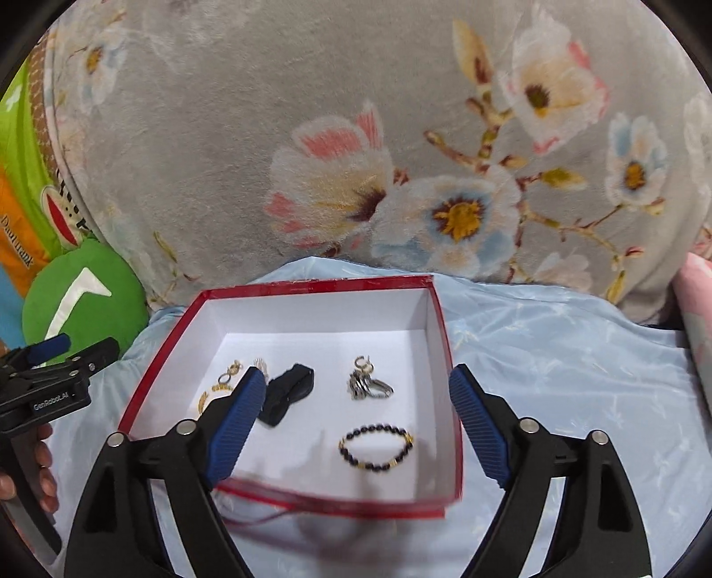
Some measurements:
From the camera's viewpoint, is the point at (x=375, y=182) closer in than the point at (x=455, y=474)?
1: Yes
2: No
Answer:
2
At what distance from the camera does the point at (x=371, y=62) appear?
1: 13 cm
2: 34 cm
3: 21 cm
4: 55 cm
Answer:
3
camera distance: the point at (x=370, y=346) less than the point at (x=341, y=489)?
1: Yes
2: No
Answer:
2
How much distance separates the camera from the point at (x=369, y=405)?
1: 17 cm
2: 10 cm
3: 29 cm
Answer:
3
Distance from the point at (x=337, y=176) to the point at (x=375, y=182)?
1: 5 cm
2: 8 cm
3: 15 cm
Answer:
1
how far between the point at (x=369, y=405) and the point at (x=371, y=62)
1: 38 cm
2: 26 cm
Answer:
1
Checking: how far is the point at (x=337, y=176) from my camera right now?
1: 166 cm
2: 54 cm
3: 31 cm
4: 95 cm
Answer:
3
